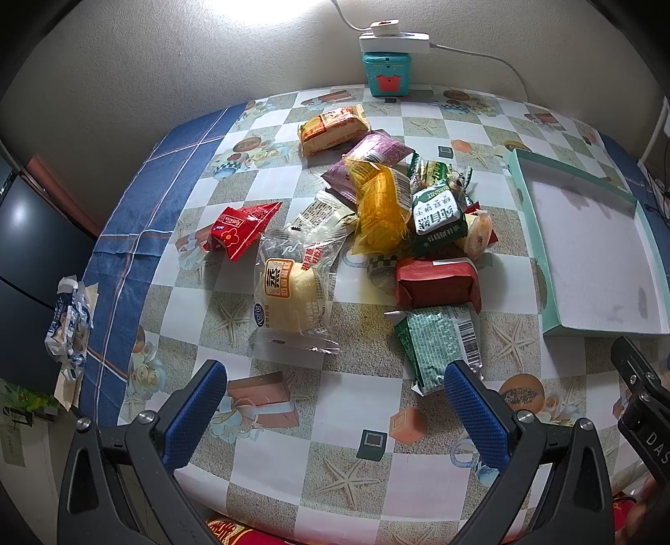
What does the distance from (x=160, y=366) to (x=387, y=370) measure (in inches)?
9.52

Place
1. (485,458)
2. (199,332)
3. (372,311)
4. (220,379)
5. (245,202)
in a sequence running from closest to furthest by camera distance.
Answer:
(485,458), (220,379), (372,311), (199,332), (245,202)

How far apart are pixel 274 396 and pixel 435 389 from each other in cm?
13.1

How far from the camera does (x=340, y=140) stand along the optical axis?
0.297m

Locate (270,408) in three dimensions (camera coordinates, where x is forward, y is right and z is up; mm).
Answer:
(199, -54, -102)

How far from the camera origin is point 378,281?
0.229 m

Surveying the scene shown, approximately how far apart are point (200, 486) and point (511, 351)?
1.041 feet

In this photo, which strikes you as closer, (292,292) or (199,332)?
(292,292)

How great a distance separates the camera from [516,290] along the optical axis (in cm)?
19.9

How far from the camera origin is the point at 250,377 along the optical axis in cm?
21.3

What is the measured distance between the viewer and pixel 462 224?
18.1 centimetres

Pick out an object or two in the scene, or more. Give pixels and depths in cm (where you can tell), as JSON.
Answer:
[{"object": "green packet", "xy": [440, 344], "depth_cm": 17.1}, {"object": "dark red packet", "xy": [438, 283], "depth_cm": 17.7}, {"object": "yellow packet", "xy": [381, 208], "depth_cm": 20.4}, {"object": "crumpled wrapper", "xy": [69, 325]}]

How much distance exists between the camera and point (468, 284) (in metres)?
0.172

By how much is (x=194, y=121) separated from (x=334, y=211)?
1.765 ft

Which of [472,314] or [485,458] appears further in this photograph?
[472,314]

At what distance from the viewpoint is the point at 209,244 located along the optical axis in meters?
0.261

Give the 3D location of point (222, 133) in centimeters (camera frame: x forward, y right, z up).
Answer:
(40.4, -21.8, 30.3)

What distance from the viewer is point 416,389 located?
0.551 ft
